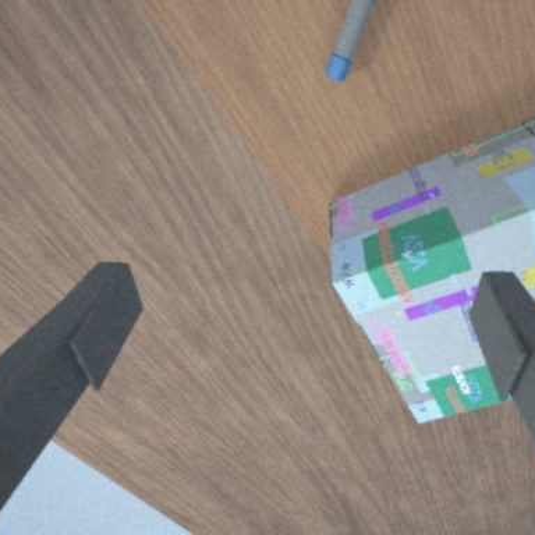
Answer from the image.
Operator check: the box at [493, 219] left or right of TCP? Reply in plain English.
I'd say right.
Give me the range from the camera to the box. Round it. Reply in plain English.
Depth: 0.20 m.
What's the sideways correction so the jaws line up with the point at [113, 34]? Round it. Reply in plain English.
About 0.11 m to the left.
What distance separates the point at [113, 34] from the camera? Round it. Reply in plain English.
It's roughly 0.22 m from the lens.
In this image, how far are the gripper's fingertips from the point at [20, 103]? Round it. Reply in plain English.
Close to 0.22 m.
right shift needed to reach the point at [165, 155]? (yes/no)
no
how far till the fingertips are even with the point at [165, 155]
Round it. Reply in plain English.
0.15 m or so.
